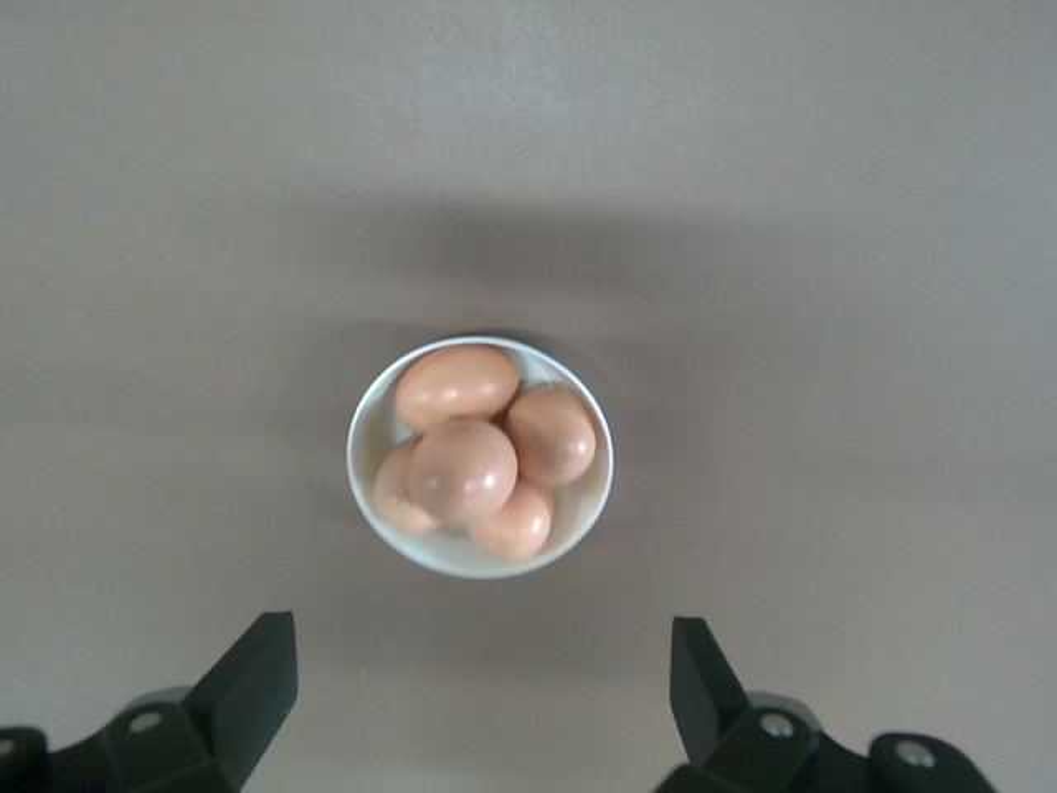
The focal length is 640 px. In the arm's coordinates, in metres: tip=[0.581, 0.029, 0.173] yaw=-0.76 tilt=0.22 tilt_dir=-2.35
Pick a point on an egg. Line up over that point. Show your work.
Egg: pixel (468, 380)
Where the gripper would land: (505, 450)
Error right in the picture ≈ -0.016 m
Error up in the picture ≈ 0.025 m
Picture right, in the arm's axes = (cos(yaw), sin(yaw)) = (cos(-0.76), sin(-0.76)) = (0.725, -0.689)
Picture up, in the arm's axes = (-sin(yaw), cos(yaw)) = (0.689, 0.725)
Move = error right * picture right + error up * picture up = -0.016 * (0.725, -0.689) + 0.025 * (0.689, 0.725) = (0.006, 0.029) m
New position = tip + move = (0.581, 0.029) + (0.006, 0.029) = (0.587, 0.058) m
Distance to move = sqrt(0.006^2 + 0.029^2) = 0.030 m
Already lined up (within 0.02 m)? 0.030 >= 0.02, so no
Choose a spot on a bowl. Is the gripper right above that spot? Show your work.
Bowl: pixel (446, 552)
Where the gripper would land: (505, 450)
Error right in the picture ≈ -0.031 m
Error up in the picture ≈ -0.062 m
Picture right, in the arm's axes = (cos(yaw), sin(yaw)) = (cos(-0.76), sin(-0.76)) = (0.725, -0.689)
Picture up, in the arm's axes = (-sin(yaw), cos(yaw)) = (0.689, 0.725)
Move = error right * picture right + error up * picture up = -0.031 * (0.725, -0.689) + (-0.062) * (0.689, 0.725) = (-0.065, -0.024) m
New position = tip + move = (0.581, 0.029) + (-0.065, -0.024) = (0.516, 0.005) m
Distance to move = sqrt((-0.065)^2 + (-0.024)^2) = 0.069 m
Lined up (within 0.02 m)? 0.069 >= 0.02, so no
